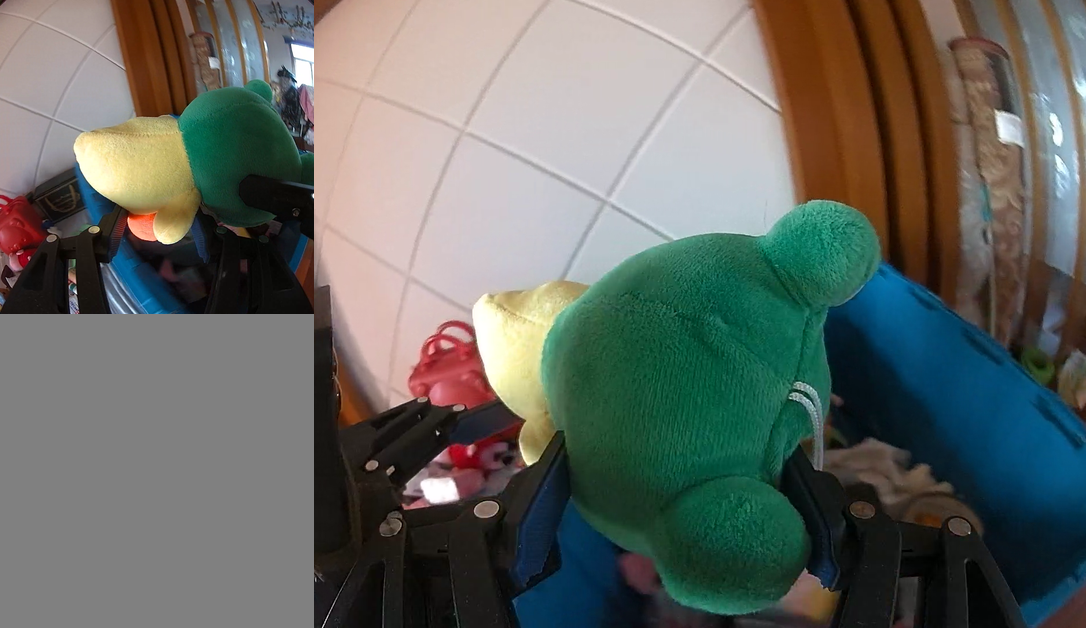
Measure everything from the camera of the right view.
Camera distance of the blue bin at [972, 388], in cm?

I'd say 27.2 centimeters.

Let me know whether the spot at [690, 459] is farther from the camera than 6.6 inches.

no

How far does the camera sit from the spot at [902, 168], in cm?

It's roughly 70.2 centimeters from the lens.

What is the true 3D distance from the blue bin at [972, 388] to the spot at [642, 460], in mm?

Roughly 344 millimeters.

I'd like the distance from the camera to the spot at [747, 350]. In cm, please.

Somewhere near 8.8 centimeters.

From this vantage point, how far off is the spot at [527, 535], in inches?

Approximately 2.4 inches.

